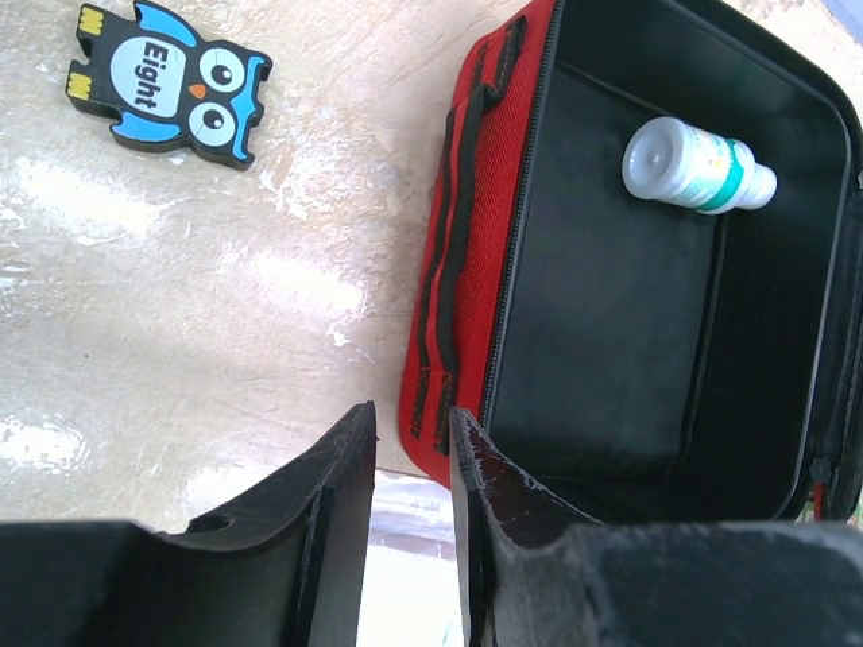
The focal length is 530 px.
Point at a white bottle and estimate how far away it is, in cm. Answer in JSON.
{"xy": [681, 165], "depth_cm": 29.0}
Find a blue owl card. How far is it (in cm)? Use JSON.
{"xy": [178, 90], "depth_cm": 20.9}
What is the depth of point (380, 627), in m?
0.28
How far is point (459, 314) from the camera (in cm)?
22.6
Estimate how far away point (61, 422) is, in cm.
21.4
